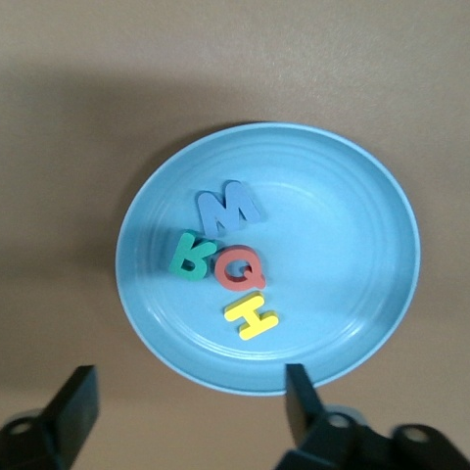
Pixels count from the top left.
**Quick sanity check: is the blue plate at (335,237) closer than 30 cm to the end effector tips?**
yes

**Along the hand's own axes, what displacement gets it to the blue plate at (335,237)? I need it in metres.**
right 0.093 m, then up 0.048 m, then forward 0.101 m

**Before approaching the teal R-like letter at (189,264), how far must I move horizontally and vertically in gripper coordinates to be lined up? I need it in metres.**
left 0.007 m, then up 0.027 m

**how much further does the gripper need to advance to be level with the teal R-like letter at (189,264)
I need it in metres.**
around 0.109 m

